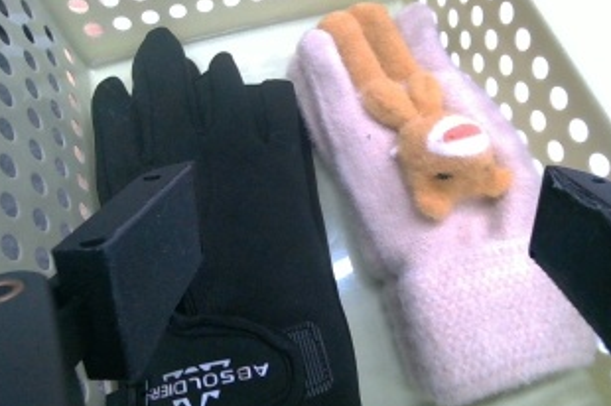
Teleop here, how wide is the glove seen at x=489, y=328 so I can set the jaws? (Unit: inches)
approximately 3.2 in
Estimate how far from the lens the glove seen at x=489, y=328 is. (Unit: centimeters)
approximately 15.5 cm
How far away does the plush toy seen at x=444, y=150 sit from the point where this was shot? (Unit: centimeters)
approximately 16.1 cm
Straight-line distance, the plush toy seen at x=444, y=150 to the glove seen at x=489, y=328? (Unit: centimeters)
approximately 6.7 cm
